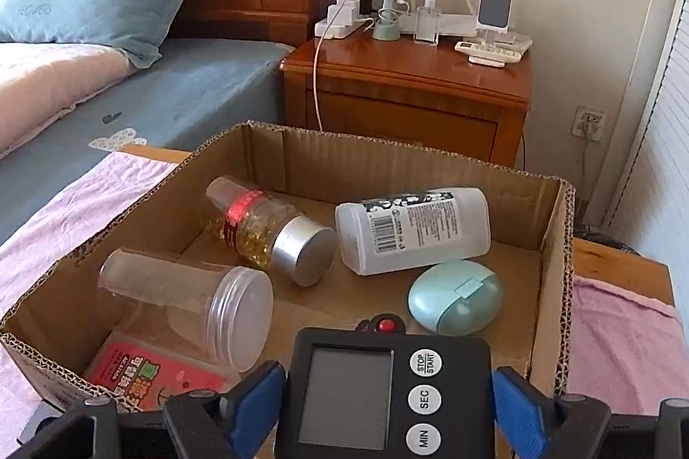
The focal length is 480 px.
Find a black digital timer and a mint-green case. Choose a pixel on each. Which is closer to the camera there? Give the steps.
Black digital timer: pixel (386, 404), depth ≈ 12.4 cm
Mint-green case: pixel (454, 301), depth ≈ 26.3 cm
Compare the depths: 12.4 < 26.3
Closer: black digital timer
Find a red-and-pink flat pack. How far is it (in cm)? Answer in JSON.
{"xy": [155, 378], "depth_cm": 22.4}
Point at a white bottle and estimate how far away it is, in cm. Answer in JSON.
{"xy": [412, 233], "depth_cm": 27.0}
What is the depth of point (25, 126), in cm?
60.9
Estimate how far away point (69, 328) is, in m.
0.218
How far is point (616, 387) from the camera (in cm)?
26.4
